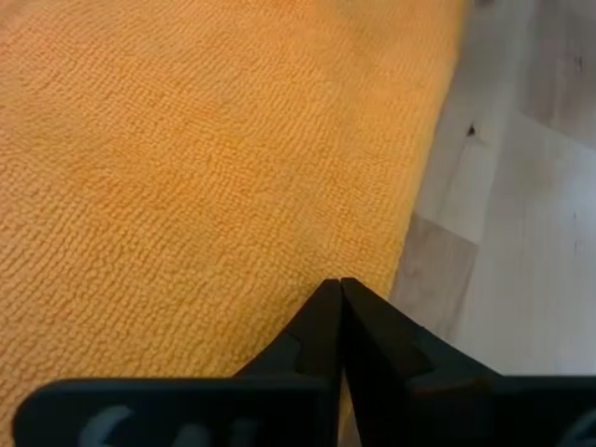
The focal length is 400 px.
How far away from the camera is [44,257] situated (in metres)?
0.10

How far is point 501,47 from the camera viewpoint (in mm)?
162

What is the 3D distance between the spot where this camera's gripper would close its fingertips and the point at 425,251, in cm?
3.0

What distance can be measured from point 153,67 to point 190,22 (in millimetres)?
22

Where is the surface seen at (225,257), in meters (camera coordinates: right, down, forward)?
(-0.019, 0.009, 0.105)

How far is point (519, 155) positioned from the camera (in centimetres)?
13.8

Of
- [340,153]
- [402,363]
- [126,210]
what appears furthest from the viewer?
[340,153]

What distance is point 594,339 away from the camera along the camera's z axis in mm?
113

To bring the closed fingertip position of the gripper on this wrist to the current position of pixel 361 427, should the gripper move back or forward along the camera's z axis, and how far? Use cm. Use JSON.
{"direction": "back", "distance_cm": 2.7}

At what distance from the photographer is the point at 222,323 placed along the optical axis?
0.320ft

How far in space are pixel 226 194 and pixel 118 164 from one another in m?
0.03

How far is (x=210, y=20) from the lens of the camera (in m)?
0.14

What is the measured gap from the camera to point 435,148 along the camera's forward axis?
0.440 feet

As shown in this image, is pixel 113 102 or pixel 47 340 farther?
pixel 113 102

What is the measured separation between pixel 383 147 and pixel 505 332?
0.07 meters

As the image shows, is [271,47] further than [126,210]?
Yes

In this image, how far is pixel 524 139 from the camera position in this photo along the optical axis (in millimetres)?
142

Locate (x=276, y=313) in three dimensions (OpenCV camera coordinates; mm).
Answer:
(-6, 23, 103)

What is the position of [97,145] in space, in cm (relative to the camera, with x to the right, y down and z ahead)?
(-5.5, -2.1, 11.0)

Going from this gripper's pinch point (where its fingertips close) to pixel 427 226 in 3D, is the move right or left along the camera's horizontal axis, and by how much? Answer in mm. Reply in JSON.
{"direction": "right", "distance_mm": 28}

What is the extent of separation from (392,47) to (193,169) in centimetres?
8.9

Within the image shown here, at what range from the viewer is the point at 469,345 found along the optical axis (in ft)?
0.34

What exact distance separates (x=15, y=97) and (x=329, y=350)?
0.11m

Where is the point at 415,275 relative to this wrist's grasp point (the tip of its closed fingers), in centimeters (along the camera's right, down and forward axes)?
(2.3, -0.6, 0.4)

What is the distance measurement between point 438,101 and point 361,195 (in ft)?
0.17

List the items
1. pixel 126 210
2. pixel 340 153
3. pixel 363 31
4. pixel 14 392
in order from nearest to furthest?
pixel 14 392 → pixel 126 210 → pixel 340 153 → pixel 363 31
